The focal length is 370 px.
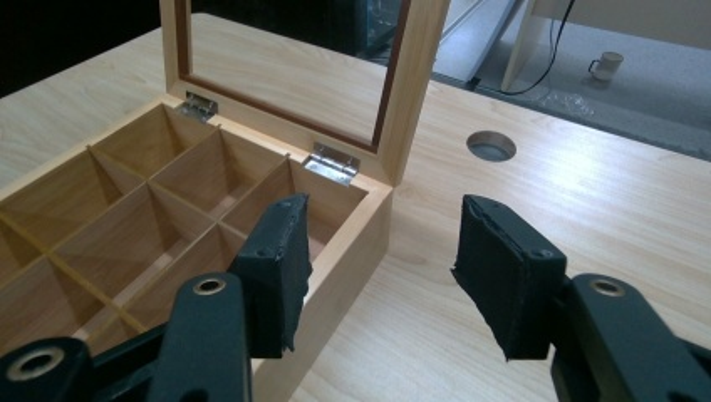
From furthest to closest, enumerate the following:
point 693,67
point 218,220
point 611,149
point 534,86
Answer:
point 693,67
point 534,86
point 611,149
point 218,220

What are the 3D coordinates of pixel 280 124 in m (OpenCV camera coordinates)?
(-0.055, -0.056, 0.270)

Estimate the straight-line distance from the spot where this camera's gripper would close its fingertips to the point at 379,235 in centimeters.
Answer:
14.6

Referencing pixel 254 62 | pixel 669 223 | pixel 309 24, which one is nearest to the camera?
pixel 669 223

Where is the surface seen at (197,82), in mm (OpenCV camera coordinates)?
(-132, -99, 304)

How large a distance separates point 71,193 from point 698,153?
1.833 metres

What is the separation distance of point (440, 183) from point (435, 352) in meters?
0.158

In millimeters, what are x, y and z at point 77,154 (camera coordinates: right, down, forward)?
(-206, -34, 269)

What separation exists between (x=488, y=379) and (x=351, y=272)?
110 mm

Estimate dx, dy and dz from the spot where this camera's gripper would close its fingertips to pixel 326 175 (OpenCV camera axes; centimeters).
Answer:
(-2.8, -2.4, 13.8)

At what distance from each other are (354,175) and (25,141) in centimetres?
39.4

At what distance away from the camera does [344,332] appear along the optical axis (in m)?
0.251

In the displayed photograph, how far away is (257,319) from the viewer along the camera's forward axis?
74 millimetres

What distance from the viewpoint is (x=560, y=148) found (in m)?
0.373

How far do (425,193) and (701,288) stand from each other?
21.4 centimetres

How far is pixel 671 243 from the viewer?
0.956ft

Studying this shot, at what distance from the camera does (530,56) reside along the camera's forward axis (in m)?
1.757

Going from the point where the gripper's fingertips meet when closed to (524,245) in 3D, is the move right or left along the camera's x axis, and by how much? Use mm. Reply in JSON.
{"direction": "right", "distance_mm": 25}

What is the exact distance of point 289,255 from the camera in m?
0.077

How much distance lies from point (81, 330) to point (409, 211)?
10.20 inches

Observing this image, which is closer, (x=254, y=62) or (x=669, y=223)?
(x=669, y=223)

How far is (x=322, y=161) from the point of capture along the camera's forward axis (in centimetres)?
25.7

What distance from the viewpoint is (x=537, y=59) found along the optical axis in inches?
70.46

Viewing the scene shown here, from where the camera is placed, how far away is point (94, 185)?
11.35 inches

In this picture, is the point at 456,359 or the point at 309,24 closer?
the point at 456,359

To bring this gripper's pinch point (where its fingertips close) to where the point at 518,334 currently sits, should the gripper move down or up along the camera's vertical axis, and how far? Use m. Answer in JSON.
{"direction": "down", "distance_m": 0.021}

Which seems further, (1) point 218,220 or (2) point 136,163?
(2) point 136,163
